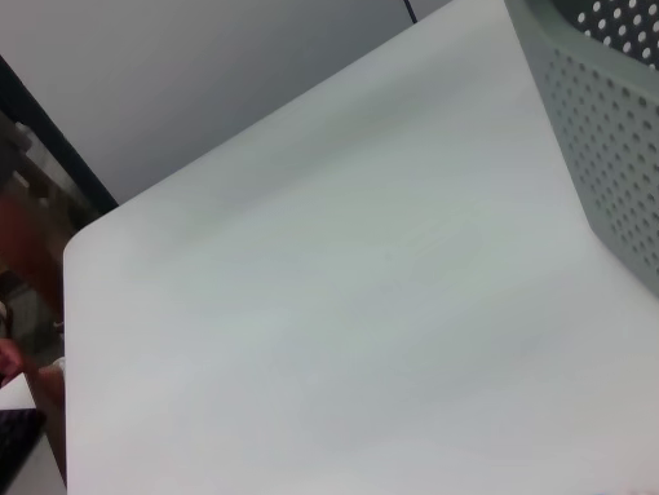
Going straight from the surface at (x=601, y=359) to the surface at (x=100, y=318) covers 39.9 cm.
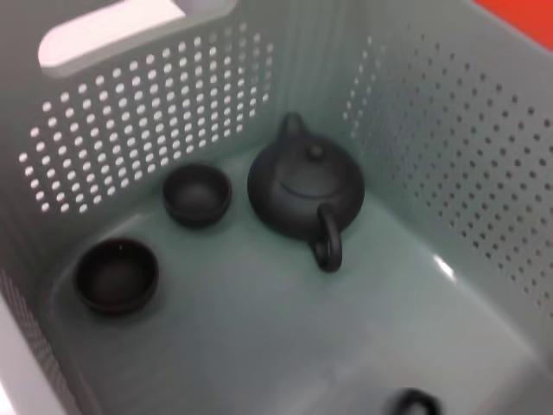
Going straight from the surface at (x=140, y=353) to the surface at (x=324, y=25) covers 23.6 cm.
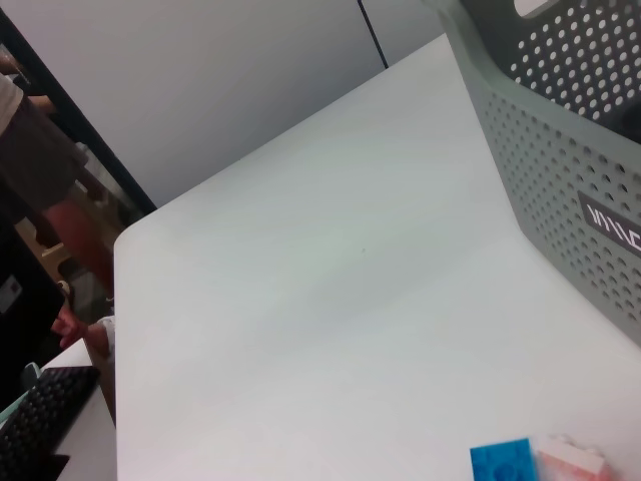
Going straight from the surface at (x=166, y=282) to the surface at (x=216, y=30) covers 36.4 cm.
